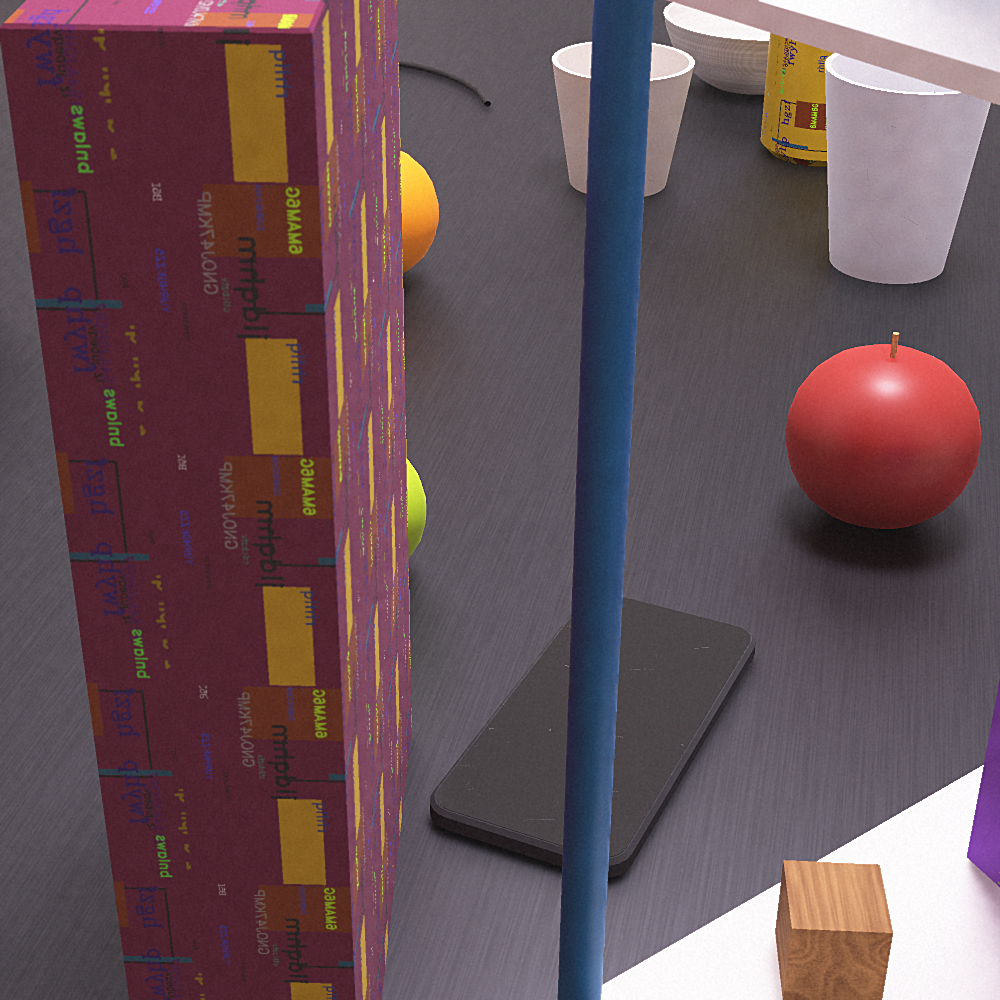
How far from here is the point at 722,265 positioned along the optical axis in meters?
0.976

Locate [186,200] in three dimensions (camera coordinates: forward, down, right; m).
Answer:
(0.321, -0.055, -0.057)

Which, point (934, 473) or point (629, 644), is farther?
point (934, 473)

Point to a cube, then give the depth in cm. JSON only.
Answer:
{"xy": [832, 931], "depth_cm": 48.3}

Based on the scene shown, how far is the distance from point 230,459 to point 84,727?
0.292 metres

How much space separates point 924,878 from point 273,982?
221 millimetres

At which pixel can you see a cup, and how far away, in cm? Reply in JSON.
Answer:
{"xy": [895, 170], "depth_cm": 91.6}

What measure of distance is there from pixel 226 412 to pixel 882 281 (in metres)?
0.674

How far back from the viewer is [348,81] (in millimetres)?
364

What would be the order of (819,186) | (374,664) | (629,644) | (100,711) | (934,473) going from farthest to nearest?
(819,186)
(934,473)
(629,644)
(374,664)
(100,711)

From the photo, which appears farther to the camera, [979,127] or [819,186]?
[819,186]

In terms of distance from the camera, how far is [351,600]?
39.3 cm

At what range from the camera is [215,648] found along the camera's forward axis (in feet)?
1.217

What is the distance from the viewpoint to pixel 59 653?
649 mm

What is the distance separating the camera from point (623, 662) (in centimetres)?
63.3

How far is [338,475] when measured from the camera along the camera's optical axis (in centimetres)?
36.1

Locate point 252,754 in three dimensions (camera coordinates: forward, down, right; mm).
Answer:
(385, 56, -54)

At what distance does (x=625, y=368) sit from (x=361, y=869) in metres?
0.140

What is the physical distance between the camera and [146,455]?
1.141 ft
